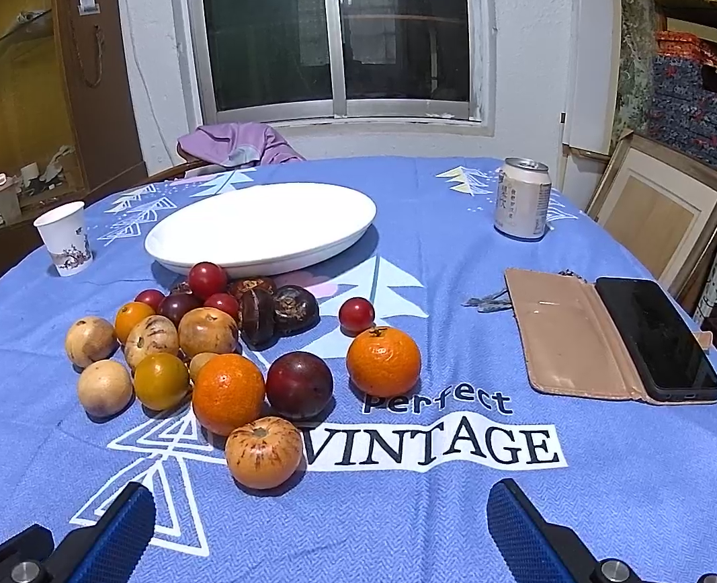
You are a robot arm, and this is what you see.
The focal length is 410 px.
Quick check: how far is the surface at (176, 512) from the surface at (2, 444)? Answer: 17.2 centimeters
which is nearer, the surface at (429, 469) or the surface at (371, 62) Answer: the surface at (429, 469)
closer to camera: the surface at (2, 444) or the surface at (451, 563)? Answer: the surface at (451, 563)
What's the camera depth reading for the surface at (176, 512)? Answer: 17.3 centimeters
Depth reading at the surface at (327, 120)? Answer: 152.5 centimeters
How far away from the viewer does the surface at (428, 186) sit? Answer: 63.4 centimeters
